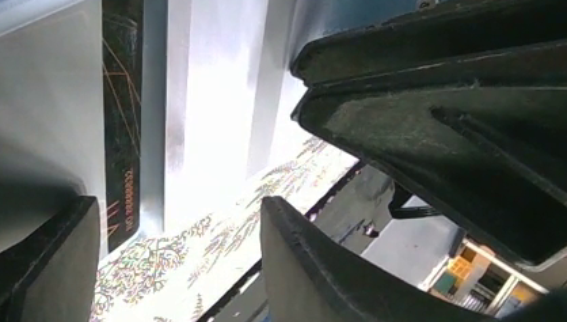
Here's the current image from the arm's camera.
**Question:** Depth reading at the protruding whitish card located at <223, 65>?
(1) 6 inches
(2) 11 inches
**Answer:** (1)

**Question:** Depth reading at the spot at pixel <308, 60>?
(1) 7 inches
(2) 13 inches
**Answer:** (1)

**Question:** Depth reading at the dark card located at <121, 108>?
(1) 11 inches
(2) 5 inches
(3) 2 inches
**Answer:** (2)

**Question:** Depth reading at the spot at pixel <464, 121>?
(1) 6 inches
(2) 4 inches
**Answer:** (1)

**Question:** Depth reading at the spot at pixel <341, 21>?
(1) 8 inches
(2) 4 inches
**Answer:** (1)

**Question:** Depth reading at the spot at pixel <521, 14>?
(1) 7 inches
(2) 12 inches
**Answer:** (1)

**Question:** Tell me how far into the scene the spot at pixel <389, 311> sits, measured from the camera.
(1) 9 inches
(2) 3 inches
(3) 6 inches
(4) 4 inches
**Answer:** (2)

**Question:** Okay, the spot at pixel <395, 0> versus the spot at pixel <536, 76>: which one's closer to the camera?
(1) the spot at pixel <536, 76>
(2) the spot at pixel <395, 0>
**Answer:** (1)

